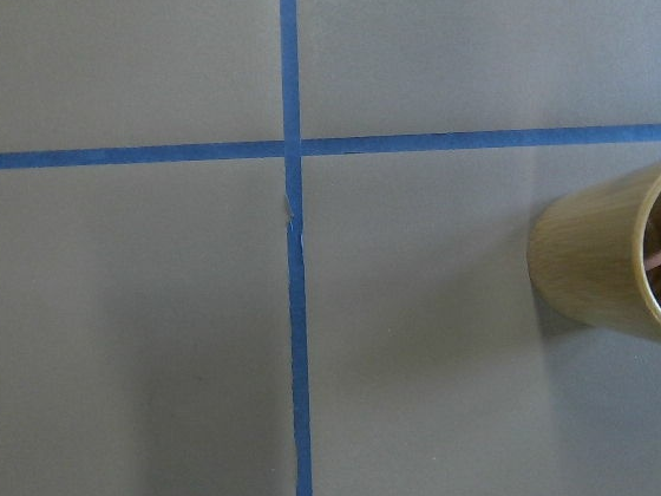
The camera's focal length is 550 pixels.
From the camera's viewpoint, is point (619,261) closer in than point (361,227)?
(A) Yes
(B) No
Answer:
(A)
